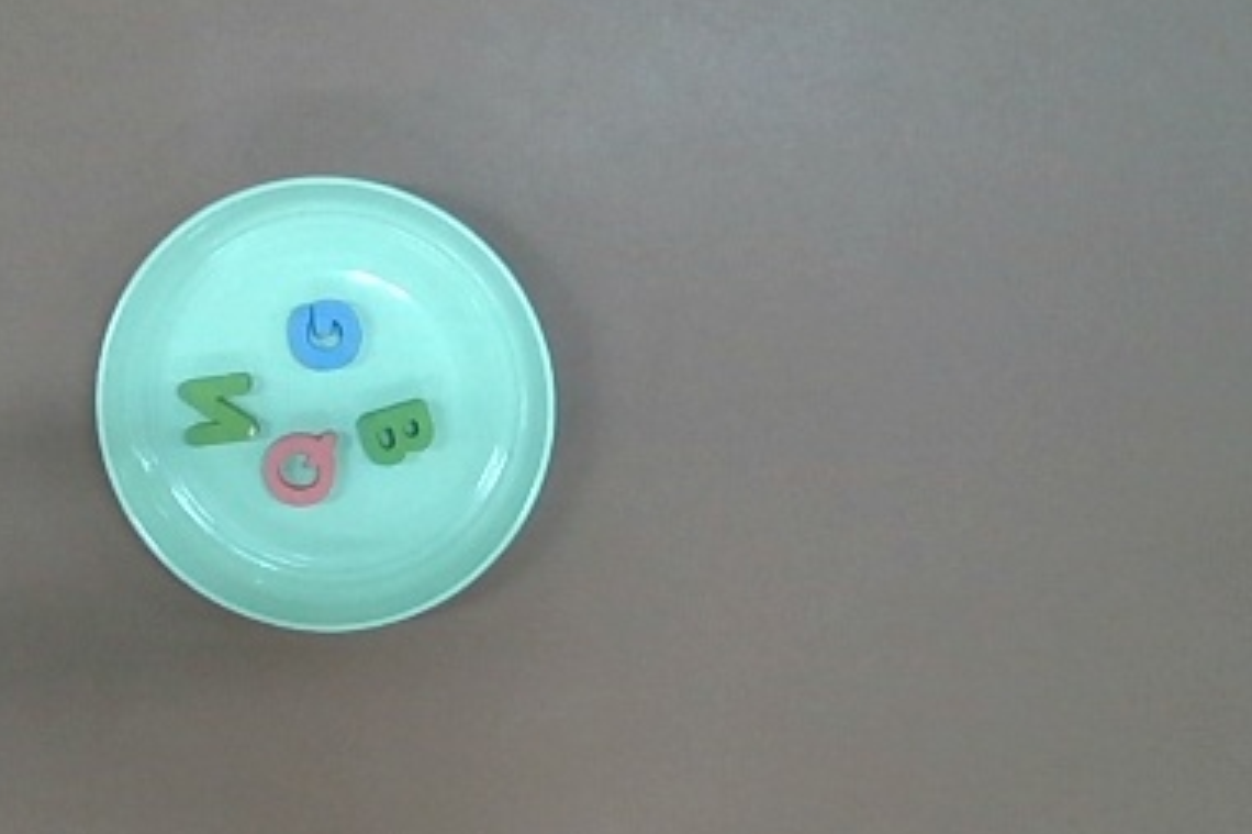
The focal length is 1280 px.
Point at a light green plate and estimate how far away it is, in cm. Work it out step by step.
Position in the image: (327, 482)
Opposite edges: (97, 405), (551, 405)
Size in the image = 551 − 97 = 454 px
Real size ≈ 19.9 cm
Distance = focal length × real size / size in the image = 1280 × 19.9 / 454 = 56.1 cm
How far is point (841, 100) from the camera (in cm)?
55.0
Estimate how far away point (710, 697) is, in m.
0.599
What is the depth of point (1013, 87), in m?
0.548
